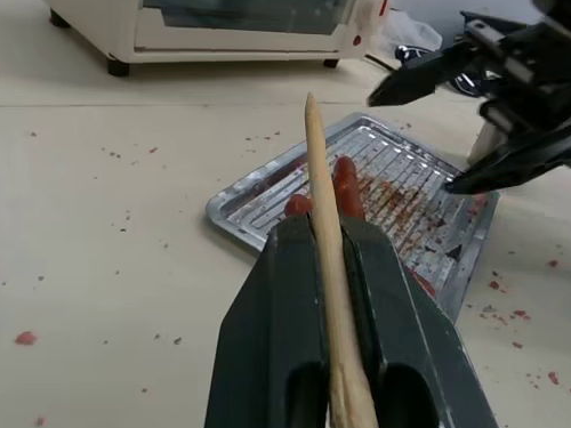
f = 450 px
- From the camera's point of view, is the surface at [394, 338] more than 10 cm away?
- No.
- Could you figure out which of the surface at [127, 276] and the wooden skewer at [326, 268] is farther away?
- The surface at [127, 276].
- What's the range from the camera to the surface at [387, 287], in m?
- About 0.069 m.
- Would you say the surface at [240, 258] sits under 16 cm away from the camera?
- No.
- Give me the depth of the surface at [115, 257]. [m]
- About 0.217 m.
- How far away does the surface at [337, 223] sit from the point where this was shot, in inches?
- About 3.4 in.
